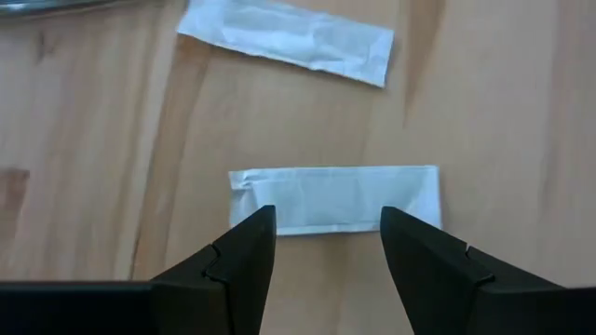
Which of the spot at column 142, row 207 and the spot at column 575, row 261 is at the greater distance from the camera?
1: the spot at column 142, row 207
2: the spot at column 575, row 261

2

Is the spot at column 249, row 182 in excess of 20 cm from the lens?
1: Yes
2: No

2

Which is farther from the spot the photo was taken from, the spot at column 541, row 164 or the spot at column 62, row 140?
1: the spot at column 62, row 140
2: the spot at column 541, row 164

2

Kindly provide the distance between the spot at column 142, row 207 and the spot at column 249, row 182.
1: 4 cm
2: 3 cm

1

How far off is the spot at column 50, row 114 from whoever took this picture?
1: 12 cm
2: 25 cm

1

